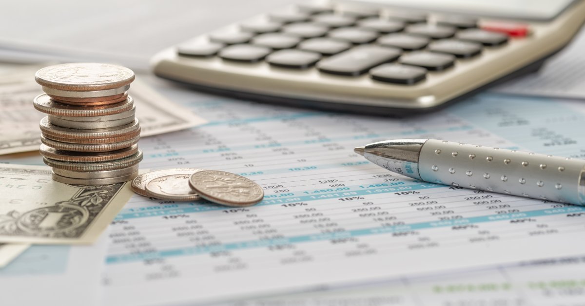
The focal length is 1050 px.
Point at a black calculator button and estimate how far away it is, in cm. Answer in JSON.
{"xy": [358, 60], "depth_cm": 32.1}
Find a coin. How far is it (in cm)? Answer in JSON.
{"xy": [77, 110], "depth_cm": 24.3}
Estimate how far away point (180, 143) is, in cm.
29.0
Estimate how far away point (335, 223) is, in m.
0.232
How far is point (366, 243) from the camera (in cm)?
22.3
